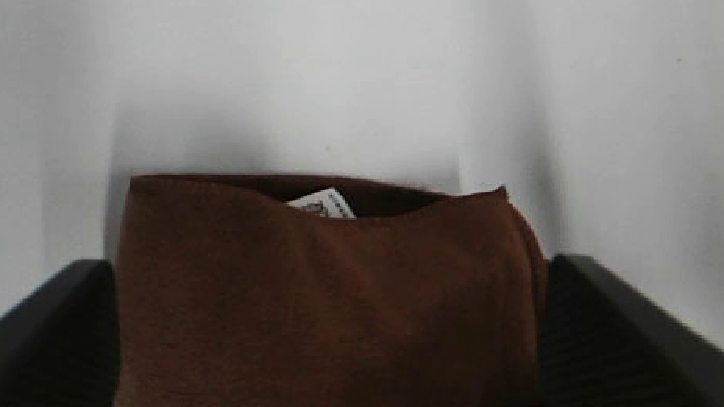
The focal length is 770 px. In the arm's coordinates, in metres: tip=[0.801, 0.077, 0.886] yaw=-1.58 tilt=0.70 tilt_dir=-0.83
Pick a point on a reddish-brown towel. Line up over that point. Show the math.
Reddish-brown towel: at (312, 360)
Going straight down, the gripper lands at: (65, 237)
Error right in the picture ≈ 0.057 m
Error up in the picture ≈ -0.033 m
Picture right, in the arm's axes = (cos(yaw), sin(yaw)) = (cos(-1.58), sin(-1.58)) = (-0.009, -1.000)
Picture up, in the arm's axes = (-sin(yaw), cos(yaw)) = (1.000, -0.009)
Move = error right × picture right + error up × picture up = 0.057 × (-0.009, -1.000) + (-0.033) × (1.000, -0.009) = (-0.034, -0.057) m
Goal = tip + move = (0.801, 0.077) + (-0.034, -0.057) = (0.767, 0.020) m
Distance to move = √((-0.034)² + (-0.057)²) = 0.066 m
Lined up already (within 0.02 m)? 0.066 ≥ 0.02, so no
